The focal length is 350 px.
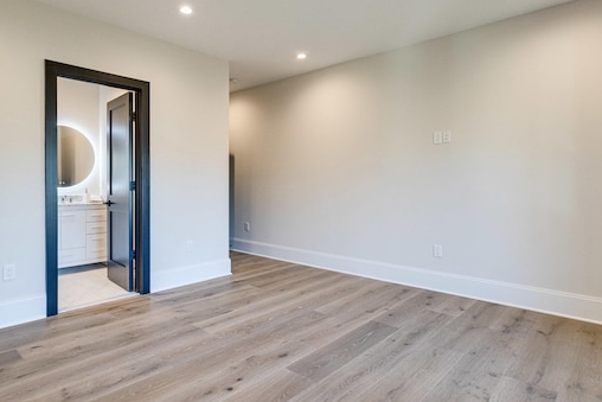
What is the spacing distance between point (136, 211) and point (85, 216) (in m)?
1.54

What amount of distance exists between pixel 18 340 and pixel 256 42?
3.36 metres

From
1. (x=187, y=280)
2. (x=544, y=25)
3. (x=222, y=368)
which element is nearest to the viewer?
(x=222, y=368)

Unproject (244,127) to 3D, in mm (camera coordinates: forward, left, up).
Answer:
(5584, 934, 1217)

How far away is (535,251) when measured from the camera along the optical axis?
3.26m

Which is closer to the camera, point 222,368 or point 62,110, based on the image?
point 222,368

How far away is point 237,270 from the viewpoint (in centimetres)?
450

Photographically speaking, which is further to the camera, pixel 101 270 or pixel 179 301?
pixel 101 270

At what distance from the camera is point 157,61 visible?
350cm

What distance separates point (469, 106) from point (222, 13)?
101 inches

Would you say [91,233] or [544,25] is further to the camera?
[91,233]

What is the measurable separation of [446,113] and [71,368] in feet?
12.7

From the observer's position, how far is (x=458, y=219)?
12.1ft

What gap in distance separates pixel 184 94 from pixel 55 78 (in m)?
1.26

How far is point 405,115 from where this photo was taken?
396cm

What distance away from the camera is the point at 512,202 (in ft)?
11.0

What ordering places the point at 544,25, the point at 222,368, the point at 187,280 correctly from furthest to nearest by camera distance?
the point at 187,280 → the point at 544,25 → the point at 222,368

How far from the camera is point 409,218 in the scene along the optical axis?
399 cm

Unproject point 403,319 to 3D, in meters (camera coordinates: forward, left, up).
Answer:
(3.02, -0.85, -0.99)

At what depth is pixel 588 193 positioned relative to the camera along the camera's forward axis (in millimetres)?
3002

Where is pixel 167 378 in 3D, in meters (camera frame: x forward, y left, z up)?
(2.04, 0.79, -1.04)

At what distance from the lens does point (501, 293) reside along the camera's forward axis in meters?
3.43

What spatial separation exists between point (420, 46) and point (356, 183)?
1.70 m
